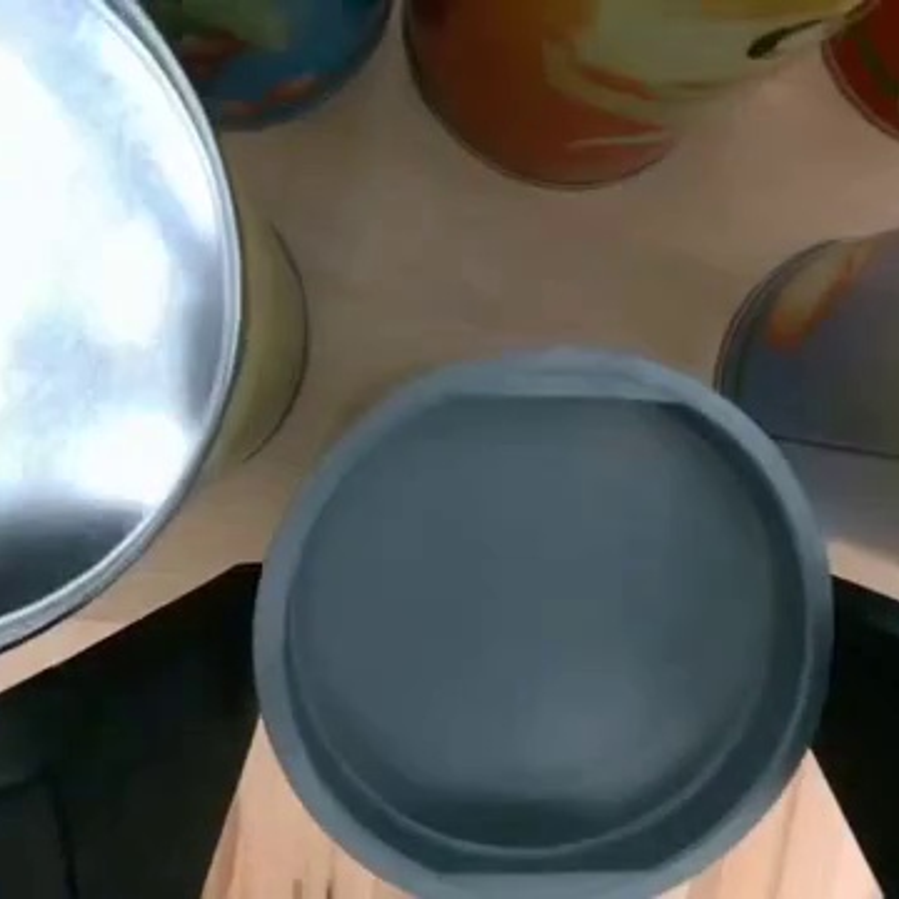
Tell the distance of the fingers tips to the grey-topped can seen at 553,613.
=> 0.010 m
